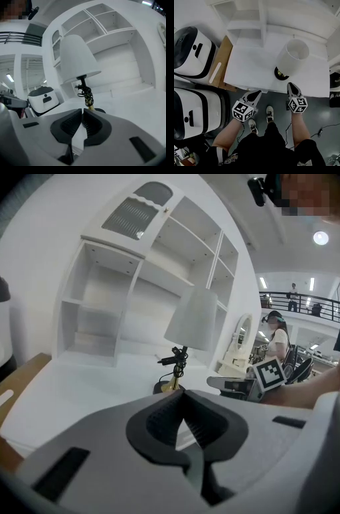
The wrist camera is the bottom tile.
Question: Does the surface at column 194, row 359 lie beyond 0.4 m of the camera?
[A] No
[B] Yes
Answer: [B]

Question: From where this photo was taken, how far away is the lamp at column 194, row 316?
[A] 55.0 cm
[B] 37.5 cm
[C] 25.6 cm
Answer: [C]

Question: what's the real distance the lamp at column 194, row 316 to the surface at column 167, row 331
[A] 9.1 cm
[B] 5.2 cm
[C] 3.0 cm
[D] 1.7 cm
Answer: [A]

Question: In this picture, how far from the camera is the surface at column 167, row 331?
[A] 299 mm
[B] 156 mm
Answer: [A]

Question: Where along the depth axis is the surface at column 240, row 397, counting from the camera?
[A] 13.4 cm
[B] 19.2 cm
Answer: [B]

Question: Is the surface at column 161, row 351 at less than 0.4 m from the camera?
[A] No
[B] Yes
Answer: [A]

